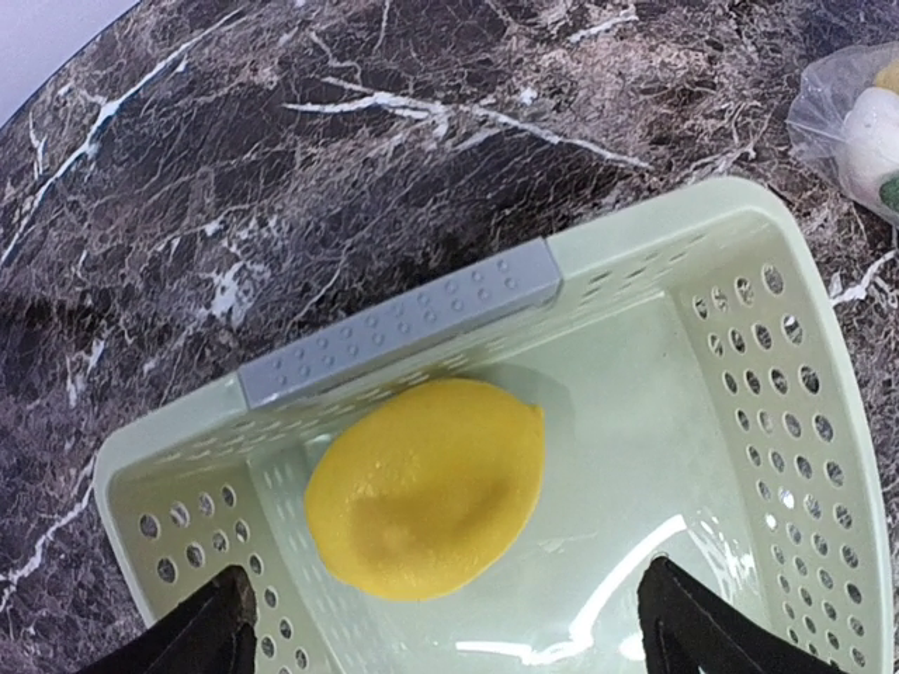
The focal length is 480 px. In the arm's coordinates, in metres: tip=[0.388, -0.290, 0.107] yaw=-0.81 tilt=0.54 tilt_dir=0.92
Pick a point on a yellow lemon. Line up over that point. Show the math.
Yellow lemon: pixel (424, 489)
Going straight down, the gripper lands at: (462, 538)
Offset right in the picture ≈ -0.010 m
Offset up in the picture ≈ 0.015 m
Picture right, in the arm's axes = (cos(yaw), sin(yaw)) = (cos(-0.81), sin(-0.81)) = (0.689, -0.724)
Picture up, in the arm's axes = (-sin(yaw), cos(yaw)) = (0.724, 0.689)
Move = offset right × picture right + offset up × picture up = -0.010 × (0.689, -0.724) + 0.015 × (0.724, 0.689) = (0.004, 0.018) m
New position = tip + move = (0.388, -0.290) + (0.004, 0.018) = (0.392, -0.272) m
Length of the move = √(0.004² + 0.018²) = 0.018 m
Lined up already (within 0.02 m)? 0.018 < 0.02, so yes
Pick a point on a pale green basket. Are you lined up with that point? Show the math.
Pale green basket: pixel (787, 365)
Going straight down, the gripper lands at: (462, 538)
Offset right in the picture ≈ 0.096 m
Offset up in the picture ≈ 0.046 m
Picture right, in the arm's axes = (cos(yaw), sin(yaw)) = (cos(-0.81), sin(-0.81)) = (0.689, -0.724)
Picture up, in the arm's axes = (-sin(yaw), cos(yaw)) = (0.724, 0.689)
Move = offset right × picture right + offset up × picture up = 0.096 × (0.689, -0.724) + 0.046 × (0.724, 0.689) = (0.099, -0.038) m
New position = tip + move = (0.388, -0.290) + (0.099, -0.038) = (0.487, -0.328) m
Length of the move = √(0.099² + (-0.038)²) = 0.106 m
Lined up (within 0.02 m)? 0.106 ≥ 0.02, so no
